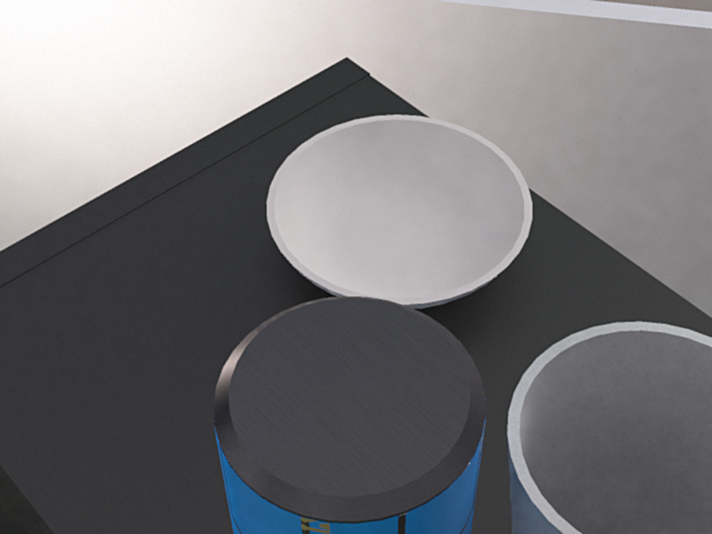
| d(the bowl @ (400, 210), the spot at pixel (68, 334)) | 5.6 inches |
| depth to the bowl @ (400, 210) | 19.0 inches |
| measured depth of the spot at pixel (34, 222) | 45.6 inches |
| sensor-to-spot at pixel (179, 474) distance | 15.9 inches |
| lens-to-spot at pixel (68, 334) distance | 17.6 inches |
